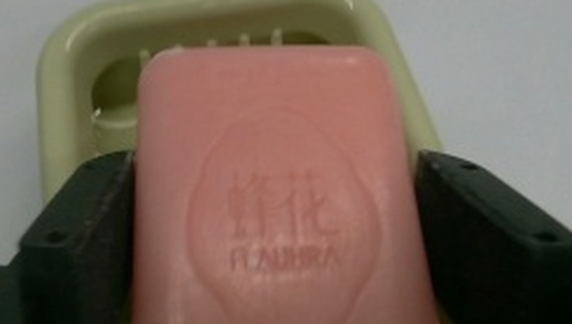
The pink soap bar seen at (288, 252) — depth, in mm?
The depth is 74 millimetres.

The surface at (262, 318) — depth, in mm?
The depth is 71 millimetres.

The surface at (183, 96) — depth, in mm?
The depth is 81 millimetres.

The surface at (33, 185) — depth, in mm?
The depth is 131 millimetres.

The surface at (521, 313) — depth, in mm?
The depth is 71 millimetres.

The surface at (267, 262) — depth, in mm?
The depth is 73 millimetres.

